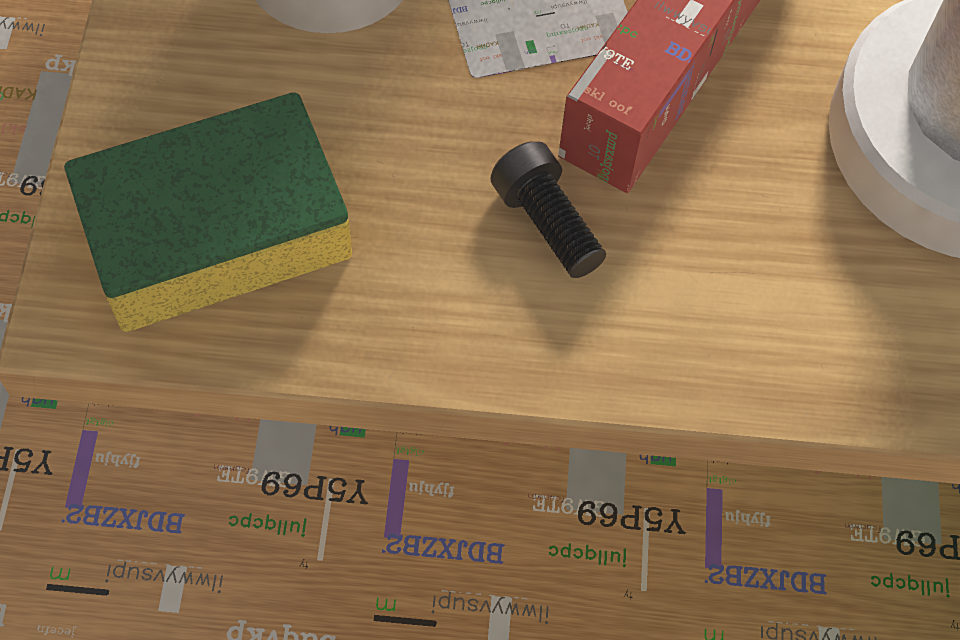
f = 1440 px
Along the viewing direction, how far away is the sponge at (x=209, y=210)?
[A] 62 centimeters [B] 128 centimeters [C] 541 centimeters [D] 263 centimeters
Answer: [A] 62 centimeters
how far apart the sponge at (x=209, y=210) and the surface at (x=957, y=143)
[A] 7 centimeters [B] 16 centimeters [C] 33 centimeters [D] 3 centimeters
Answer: [C] 33 centimeters
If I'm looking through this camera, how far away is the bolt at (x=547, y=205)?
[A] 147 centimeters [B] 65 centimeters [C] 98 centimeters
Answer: [B] 65 centimeters
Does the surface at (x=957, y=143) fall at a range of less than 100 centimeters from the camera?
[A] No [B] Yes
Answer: [B] Yes
